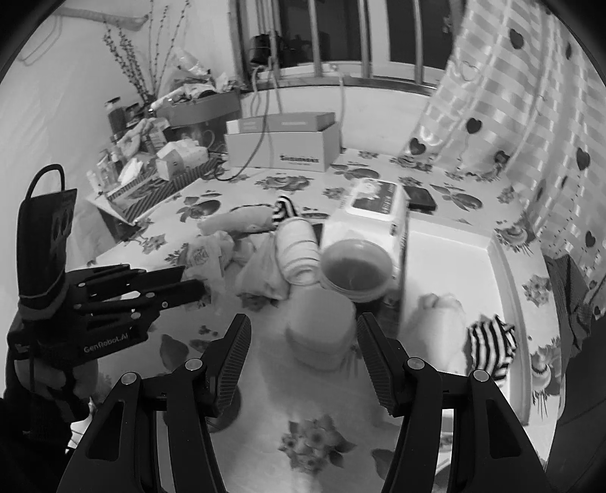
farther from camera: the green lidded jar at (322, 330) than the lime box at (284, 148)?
no
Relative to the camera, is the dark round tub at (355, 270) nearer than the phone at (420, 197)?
yes
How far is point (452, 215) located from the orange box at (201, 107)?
around 697 millimeters
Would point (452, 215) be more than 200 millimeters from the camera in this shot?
yes
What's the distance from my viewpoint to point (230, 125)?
around 501 millimeters
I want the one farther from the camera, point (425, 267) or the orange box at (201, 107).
the orange box at (201, 107)
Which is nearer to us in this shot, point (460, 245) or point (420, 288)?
point (420, 288)
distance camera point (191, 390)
around 61 millimeters
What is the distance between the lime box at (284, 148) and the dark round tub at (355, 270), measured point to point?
around 399 millimeters
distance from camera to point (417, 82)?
around 404 millimeters
